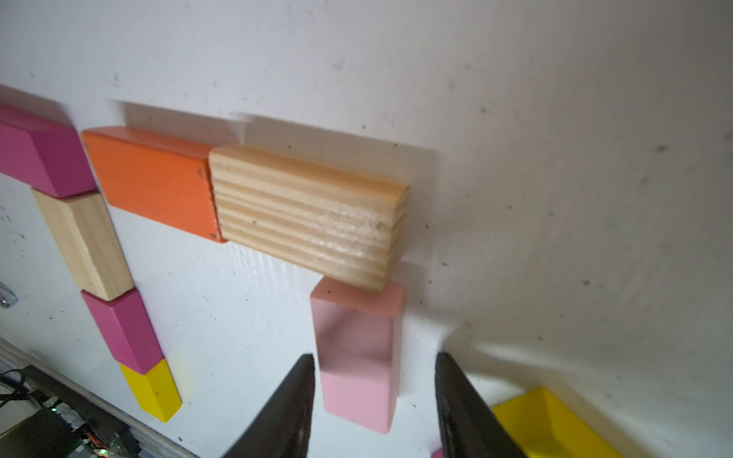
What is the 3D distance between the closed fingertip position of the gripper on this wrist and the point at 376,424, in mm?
21

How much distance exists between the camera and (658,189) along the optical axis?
0.187ft

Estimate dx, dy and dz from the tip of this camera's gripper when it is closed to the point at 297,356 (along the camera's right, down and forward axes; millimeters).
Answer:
(-35, 7, 27)

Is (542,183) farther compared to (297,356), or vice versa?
(297,356)

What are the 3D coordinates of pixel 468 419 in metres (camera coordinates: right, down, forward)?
(0.025, 0.047, 0.066)

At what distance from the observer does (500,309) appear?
80mm

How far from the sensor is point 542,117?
0.059m

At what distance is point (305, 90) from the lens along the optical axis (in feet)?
0.237

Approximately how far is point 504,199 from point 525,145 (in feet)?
0.043

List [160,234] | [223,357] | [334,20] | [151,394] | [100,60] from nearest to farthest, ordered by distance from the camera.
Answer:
[334,20]
[100,60]
[160,234]
[223,357]
[151,394]

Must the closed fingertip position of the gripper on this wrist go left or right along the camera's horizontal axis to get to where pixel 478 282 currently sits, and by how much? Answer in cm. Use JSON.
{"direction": "right", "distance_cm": 3.3}

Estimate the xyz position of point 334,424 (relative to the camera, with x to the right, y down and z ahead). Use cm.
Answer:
(-1.9, 9.8, 13.5)

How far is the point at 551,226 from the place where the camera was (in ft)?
0.220

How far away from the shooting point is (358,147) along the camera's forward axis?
0.244 ft

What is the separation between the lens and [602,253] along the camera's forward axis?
0.215 ft

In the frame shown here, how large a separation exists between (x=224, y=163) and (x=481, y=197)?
74mm

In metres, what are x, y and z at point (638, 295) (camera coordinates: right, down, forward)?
(0.070, 0.017, 0.067)

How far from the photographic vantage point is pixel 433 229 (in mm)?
78

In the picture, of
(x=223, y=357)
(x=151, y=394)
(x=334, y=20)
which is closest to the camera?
(x=334, y=20)

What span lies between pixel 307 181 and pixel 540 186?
0.196 feet

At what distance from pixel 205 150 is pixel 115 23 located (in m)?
0.047

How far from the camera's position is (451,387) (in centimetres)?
7.8

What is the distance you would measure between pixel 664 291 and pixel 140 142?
15.9 cm

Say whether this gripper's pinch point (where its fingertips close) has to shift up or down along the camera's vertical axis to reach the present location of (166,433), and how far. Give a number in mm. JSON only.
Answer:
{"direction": "down", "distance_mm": 118}

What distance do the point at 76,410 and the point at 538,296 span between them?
1.623 feet

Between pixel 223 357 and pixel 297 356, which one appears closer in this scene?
pixel 297 356

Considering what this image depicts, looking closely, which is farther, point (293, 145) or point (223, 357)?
point (223, 357)
